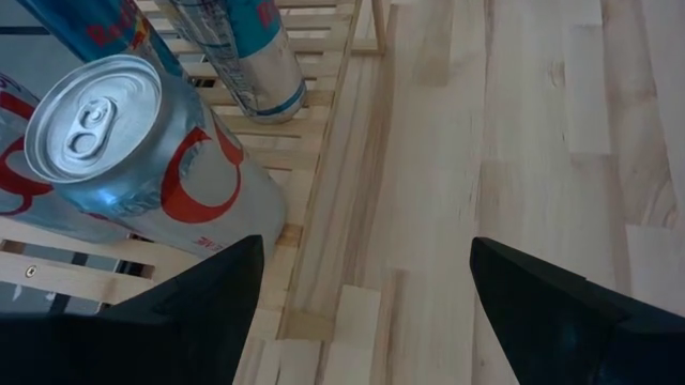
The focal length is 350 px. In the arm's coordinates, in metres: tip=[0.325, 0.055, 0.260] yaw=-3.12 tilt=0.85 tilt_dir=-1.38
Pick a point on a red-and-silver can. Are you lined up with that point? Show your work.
Red-and-silver can: pixel (128, 162)
Where the gripper would land, going straight down: (408, 339)
Gap right in the picture ≈ -0.079 m
Gap up in the picture ≈ 0.030 m
Picture right, in the arm's axes = (cos(yaw), sin(yaw)) = (cos(-3.12), sin(-3.12)) = (-1.000, -0.022)
Picture up, in the arm's axes = (-sin(yaw), cos(yaw)) = (0.022, -1.000)
Move = gap right · picture right + gap up · picture up = -0.079 · (-1.000, -0.022) + 0.030 · (0.022, -1.000) = (0.080, -0.028) m
Target = tip + move = (0.325, 0.055) + (0.080, -0.028) = (0.405, 0.027) m
Length of the move = √(0.080² + (-0.028)²) = 0.085 m
Lined up (within 0.02 m)? 0.085 ≥ 0.02, so no
